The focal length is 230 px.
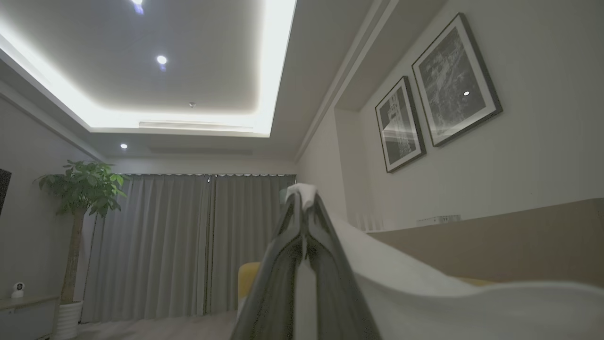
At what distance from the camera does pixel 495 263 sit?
818 mm

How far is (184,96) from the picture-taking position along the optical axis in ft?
8.601

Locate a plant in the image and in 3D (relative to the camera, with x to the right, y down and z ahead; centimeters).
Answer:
(80,189), at (-249.0, 9.6, 248.4)

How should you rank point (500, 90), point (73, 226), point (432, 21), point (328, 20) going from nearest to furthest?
point (500, 90), point (432, 21), point (328, 20), point (73, 226)

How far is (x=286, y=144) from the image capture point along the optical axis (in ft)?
12.007

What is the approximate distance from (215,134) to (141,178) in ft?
4.953

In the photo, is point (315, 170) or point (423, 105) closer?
point (423, 105)

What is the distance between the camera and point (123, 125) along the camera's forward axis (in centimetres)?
288.0

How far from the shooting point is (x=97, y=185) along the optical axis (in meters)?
2.591

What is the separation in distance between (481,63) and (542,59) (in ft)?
0.906

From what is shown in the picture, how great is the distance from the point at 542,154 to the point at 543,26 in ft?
1.708

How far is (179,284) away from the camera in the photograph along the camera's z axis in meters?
3.223

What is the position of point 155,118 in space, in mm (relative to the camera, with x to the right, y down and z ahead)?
(-1944, -816, 2993)

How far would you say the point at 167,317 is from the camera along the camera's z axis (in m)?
3.067

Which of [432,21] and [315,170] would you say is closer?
[432,21]

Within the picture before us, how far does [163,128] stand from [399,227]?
307.4 centimetres

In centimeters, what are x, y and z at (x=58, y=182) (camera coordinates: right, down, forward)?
(-266.2, 1.6, 238.4)

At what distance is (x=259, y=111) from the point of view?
3.030 meters
